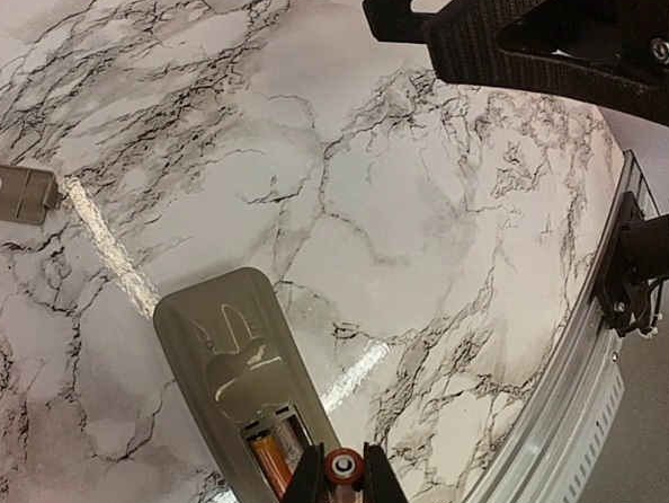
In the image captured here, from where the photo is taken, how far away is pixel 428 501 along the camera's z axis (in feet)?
0.56

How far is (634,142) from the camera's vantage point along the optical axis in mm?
425

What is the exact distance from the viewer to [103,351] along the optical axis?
0.417 feet

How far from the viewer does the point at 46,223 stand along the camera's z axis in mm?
127

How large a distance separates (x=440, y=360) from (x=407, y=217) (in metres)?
0.08

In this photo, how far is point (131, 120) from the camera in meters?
0.15

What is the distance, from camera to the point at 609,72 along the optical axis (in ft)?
0.25

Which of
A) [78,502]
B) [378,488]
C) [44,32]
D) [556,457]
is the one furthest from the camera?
[556,457]

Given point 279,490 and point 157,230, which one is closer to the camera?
point 279,490

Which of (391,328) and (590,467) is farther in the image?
(590,467)

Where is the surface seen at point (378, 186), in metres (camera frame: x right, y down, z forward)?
(0.024, -0.035, 0.203)

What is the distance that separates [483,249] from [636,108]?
0.16 m

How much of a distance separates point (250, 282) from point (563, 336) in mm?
240

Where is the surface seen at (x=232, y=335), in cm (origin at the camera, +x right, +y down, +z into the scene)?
(-3.7, 3.0, 13.2)

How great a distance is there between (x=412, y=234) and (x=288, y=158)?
0.08 metres

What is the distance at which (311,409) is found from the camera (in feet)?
0.45

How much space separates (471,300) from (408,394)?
69 millimetres

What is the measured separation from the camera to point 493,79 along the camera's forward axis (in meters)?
0.08

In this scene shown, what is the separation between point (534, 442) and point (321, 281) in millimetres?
190

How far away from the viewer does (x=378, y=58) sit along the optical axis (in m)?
0.23

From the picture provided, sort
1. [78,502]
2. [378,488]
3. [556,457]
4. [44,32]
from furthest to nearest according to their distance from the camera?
1. [556,457]
2. [44,32]
3. [78,502]
4. [378,488]

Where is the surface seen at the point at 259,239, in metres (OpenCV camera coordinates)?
(-0.033, -0.005, 0.167)

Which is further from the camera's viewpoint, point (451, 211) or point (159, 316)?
point (451, 211)
